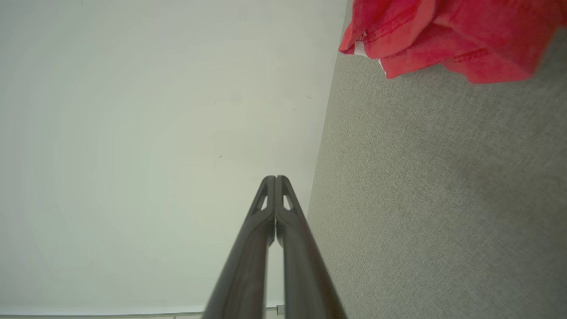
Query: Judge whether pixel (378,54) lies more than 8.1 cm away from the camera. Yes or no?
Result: yes
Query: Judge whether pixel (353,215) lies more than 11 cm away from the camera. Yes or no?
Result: yes
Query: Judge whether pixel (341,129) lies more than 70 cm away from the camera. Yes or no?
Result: no
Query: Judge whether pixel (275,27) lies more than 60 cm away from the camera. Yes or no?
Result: no
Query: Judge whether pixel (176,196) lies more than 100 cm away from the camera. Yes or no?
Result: no
